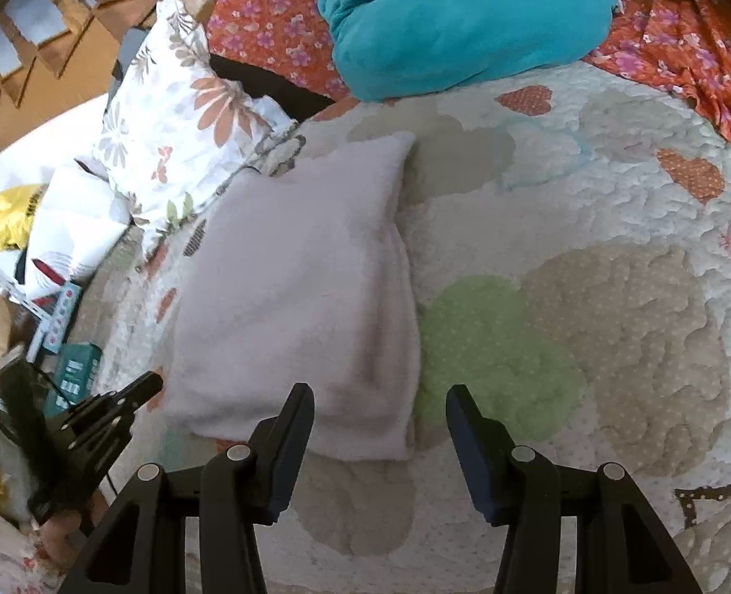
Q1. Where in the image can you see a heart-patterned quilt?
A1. <619, 313>

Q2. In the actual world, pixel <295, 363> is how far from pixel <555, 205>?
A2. 18.2 cm

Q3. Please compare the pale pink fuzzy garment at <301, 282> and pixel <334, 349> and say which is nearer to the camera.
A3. pixel <334, 349>

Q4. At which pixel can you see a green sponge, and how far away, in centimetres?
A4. not in the image

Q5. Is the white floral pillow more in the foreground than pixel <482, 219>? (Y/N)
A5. N

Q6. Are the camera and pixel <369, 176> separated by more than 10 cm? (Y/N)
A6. Y

